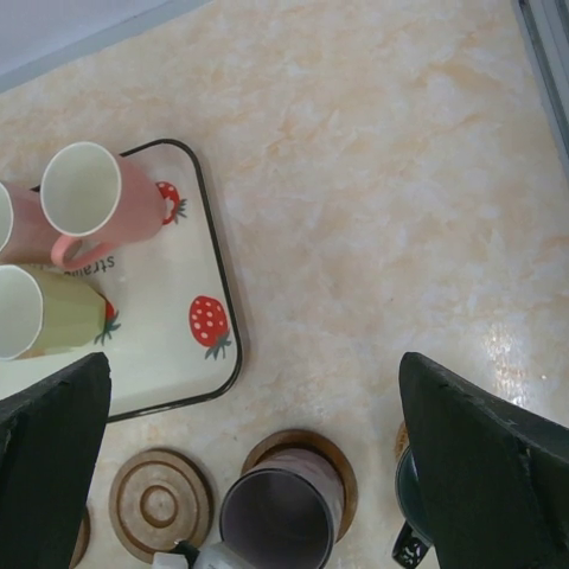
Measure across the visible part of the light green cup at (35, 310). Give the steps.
Actual span ≈ 7.4 cm
Opposite edges: (33, 269), (39, 354)
Span in pixels = √((39 − 33)² + (354 − 269)²) = 85 px
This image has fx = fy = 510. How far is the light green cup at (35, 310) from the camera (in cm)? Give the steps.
Depth = focal length × actual span / span in pixels = 510 × 7.4 / 85 = 44.4 cm
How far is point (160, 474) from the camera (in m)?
0.506
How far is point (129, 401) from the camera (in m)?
0.527
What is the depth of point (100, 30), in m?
0.573
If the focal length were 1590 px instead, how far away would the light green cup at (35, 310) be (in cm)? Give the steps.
Depth = focal length × actual span / span in pixels = 1590 × 7.4 / 85 = 138.4 cm
